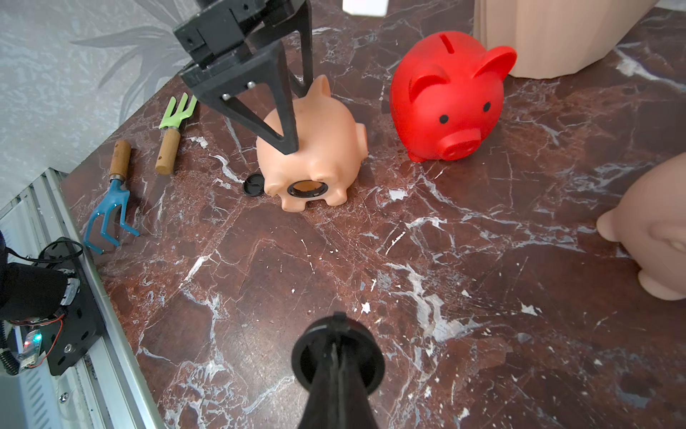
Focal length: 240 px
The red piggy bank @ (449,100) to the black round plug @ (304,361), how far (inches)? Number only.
8.5
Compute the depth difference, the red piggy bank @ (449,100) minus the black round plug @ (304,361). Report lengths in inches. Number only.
4.4
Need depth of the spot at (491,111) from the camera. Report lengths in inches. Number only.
8.4
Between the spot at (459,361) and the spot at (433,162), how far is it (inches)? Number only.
7.7
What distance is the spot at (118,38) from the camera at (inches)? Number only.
18.9
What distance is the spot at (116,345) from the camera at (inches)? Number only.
11.7
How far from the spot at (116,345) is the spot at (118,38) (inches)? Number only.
21.2
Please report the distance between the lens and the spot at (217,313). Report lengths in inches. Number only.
11.1
